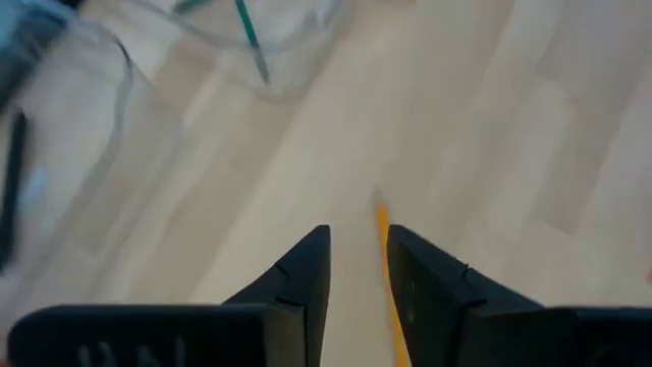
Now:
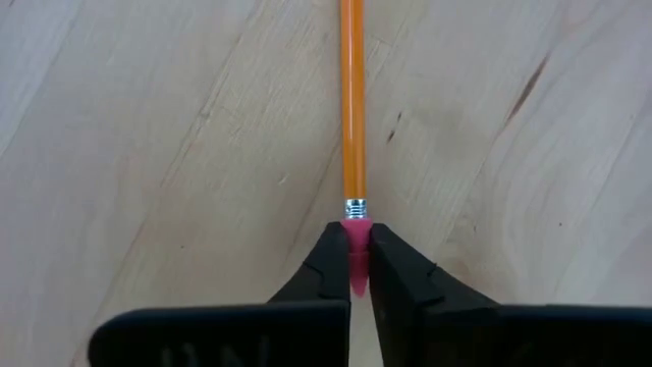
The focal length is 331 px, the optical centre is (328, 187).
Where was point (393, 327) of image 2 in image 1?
on the gripper
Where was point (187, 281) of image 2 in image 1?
out of view
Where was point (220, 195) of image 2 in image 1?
out of view
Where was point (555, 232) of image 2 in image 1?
out of view
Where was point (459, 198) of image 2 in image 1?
out of view
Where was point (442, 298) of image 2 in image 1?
on the gripper
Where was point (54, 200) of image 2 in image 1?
out of view
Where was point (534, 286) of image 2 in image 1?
out of view
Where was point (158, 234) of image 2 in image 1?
out of view
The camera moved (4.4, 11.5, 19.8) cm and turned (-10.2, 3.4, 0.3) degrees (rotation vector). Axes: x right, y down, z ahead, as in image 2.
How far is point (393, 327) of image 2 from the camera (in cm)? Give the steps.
Match in image 1: it moves with the camera, so can't triangulate
Estimated depth ≈ 7.1 cm
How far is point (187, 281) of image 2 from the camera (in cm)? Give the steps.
Match in image 1: out of view, so can't triangulate
Estimated depth ≈ 10.5 cm
